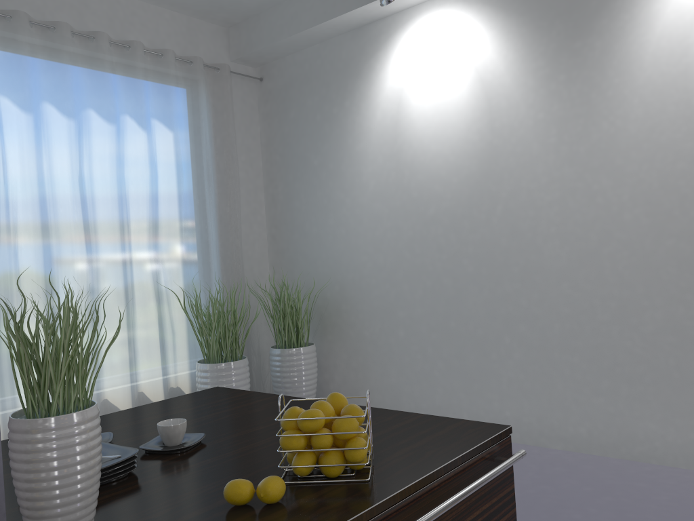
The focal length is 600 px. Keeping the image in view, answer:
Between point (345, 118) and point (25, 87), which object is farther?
point (345, 118)

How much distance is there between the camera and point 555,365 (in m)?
3.94

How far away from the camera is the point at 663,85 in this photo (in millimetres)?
3455

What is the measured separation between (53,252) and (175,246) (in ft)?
3.09

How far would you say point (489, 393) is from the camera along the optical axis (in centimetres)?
425

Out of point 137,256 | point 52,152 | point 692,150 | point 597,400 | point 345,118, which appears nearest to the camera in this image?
point 692,150

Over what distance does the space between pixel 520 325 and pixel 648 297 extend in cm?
83

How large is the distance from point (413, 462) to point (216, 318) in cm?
311

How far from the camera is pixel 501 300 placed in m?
4.16

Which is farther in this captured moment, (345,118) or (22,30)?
(345,118)

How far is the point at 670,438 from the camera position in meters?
3.51

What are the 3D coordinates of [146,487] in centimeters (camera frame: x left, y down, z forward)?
(45, 51, 134)

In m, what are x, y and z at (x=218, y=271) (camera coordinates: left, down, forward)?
(1.10, 0.10, 5.13)

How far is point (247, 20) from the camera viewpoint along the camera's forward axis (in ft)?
17.3

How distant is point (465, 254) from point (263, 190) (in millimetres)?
2209

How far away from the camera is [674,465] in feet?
11.5

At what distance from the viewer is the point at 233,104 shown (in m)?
5.38

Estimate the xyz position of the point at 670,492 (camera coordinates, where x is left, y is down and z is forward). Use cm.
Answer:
(-170, 122, 316)

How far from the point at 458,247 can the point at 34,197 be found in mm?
2917

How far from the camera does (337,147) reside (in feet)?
16.6

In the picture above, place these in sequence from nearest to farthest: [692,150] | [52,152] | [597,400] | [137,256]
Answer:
[692,150] → [597,400] → [52,152] → [137,256]

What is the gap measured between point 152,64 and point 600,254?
11.9 ft

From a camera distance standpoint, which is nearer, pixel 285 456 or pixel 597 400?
pixel 285 456
